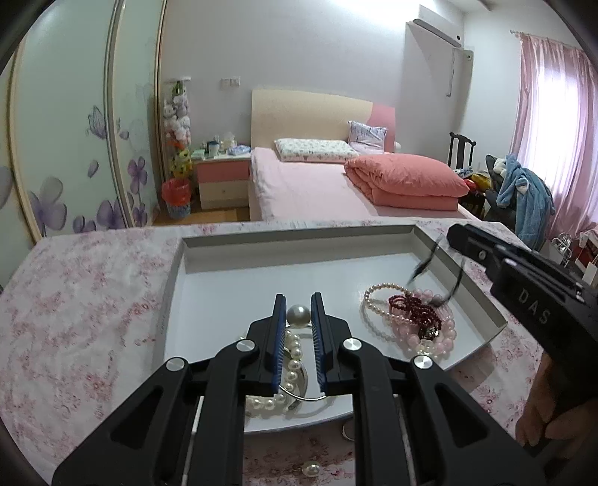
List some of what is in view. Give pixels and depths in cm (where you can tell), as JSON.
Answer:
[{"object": "loose pearl", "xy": [311, 467]}, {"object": "white pearl necklace", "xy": [291, 376]}, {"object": "pink bed", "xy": [318, 186], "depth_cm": 133.7}, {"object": "shallow grey tray", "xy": [299, 243], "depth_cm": 28.6}]

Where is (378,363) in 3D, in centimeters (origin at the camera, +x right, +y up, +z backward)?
(2.5, -3.8, -6.3)

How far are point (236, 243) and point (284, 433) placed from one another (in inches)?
8.18

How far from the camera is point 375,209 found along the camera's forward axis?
1170 millimetres

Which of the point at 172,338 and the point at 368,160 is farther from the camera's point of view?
the point at 368,160

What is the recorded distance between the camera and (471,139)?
211.6 centimetres

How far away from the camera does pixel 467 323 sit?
20.6 cm

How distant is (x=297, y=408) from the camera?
0.139m

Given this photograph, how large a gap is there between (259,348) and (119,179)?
157.1cm

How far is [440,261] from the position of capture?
0.899 ft

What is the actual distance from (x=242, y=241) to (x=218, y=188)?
1747mm

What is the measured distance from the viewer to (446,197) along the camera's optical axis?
120.4cm

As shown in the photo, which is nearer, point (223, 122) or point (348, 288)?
point (348, 288)

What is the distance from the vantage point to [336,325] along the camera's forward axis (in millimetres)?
89

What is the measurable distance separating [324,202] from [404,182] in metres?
0.453

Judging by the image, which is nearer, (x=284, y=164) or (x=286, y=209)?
(x=286, y=209)

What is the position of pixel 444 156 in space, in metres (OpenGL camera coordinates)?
(2.001, 1.188, -2.522)

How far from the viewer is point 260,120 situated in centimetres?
184.5
